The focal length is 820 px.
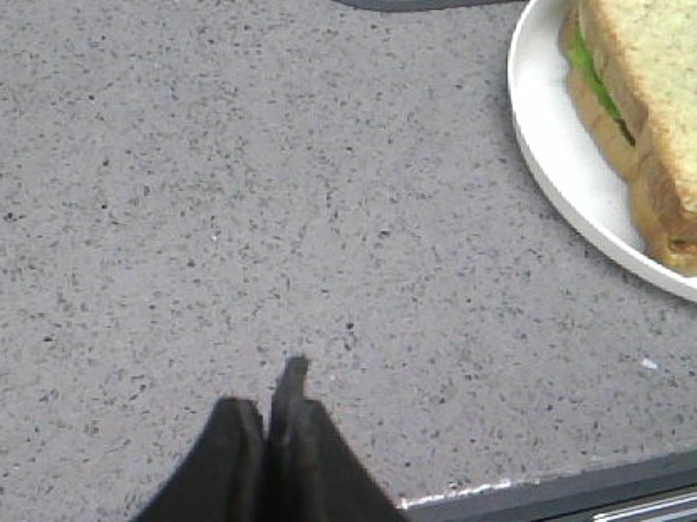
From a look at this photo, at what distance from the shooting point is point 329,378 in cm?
27.4

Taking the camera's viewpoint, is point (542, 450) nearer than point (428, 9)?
Yes

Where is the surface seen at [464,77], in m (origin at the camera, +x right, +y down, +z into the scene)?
(0.048, -0.077, 0.352)

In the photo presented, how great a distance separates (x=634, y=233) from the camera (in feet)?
1.033

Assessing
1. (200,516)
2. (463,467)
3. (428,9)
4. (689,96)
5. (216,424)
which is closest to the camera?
(200,516)

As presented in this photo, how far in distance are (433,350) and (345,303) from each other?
0.034m

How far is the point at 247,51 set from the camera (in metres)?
0.343

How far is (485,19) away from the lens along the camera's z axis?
372 millimetres

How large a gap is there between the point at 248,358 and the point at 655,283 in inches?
5.71

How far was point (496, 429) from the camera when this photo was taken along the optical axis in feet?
0.898

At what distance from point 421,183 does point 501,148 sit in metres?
0.039

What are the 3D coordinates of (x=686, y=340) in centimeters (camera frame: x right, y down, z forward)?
(11.8, 2.8, 30.1)

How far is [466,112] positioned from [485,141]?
0.61 inches

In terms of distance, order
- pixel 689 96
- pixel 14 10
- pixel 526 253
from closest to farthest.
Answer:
pixel 689 96, pixel 526 253, pixel 14 10

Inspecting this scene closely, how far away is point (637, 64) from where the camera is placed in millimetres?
293

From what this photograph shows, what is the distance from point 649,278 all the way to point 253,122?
157mm

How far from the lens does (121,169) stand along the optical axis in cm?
30.4

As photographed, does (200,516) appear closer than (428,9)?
Yes

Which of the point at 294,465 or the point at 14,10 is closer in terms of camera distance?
the point at 294,465

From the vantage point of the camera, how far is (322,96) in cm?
33.6

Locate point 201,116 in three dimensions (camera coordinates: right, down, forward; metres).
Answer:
(-0.058, -0.057, 0.322)

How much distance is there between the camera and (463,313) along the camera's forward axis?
0.965 ft

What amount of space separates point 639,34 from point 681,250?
7.7cm
